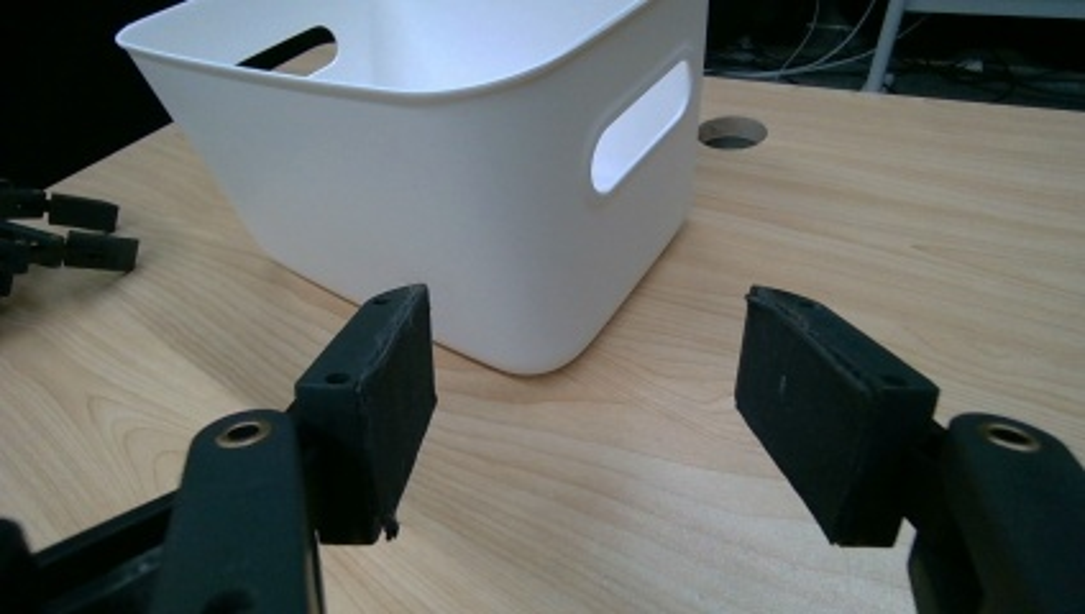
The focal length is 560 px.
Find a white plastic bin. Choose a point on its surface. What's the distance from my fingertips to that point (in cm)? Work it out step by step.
Where the fingertips would meet: pixel (584, 349), depth ≈ 11.2 cm
White plastic bin: pixel (464, 165), depth ≈ 17.5 cm
Ahead = object depth - fingertip depth = 17.5 - 11.2 = 6.3 cm
Right of the fingertips ≈ -3.3 cm
Down from the fingertips ≈ -5.4 cm
Distance = √(ahead² + right² + down²) = √(6.3² + (-3.3)² + (-5.4)²) = 8.9 cm
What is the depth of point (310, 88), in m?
0.185
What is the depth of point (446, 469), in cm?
24.3
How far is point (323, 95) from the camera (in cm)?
18.4
